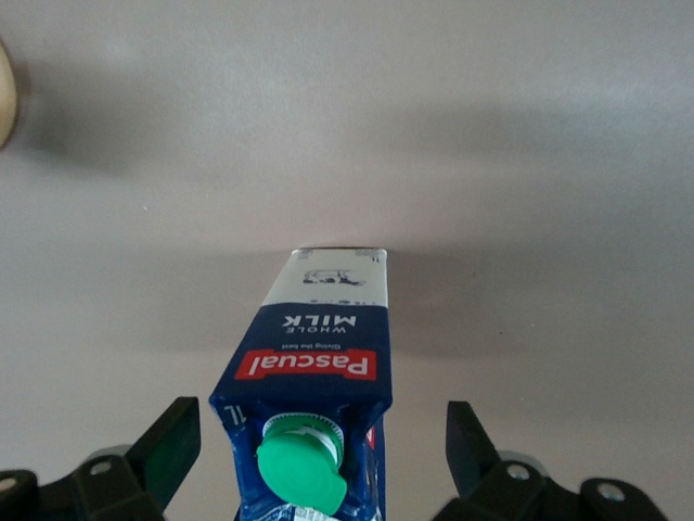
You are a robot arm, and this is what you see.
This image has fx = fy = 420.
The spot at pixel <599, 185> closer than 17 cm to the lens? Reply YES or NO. NO
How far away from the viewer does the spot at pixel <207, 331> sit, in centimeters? It's 36 cm away.
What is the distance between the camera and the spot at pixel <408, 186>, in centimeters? The spot at pixel <408, 186> sits about 31 cm away.
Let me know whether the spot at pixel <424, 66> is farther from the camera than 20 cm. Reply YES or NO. YES
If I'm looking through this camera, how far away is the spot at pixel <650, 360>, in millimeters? Around 348 mm.
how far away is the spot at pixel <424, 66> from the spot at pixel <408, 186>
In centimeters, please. The distance is about 8 cm.
